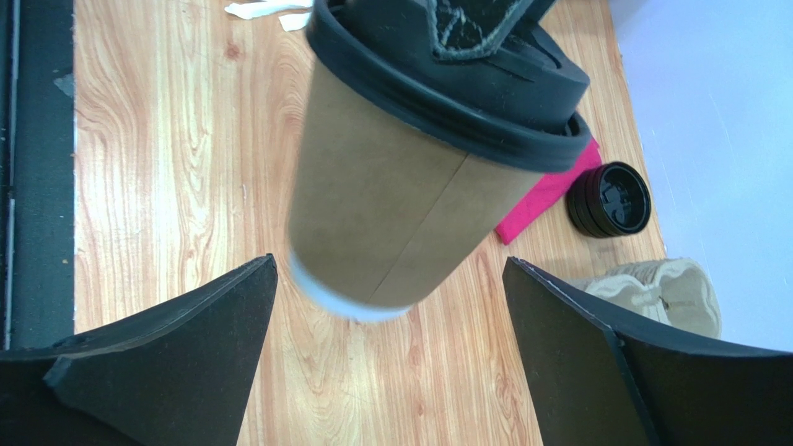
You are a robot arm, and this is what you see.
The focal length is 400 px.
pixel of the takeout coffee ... column 391, row 214
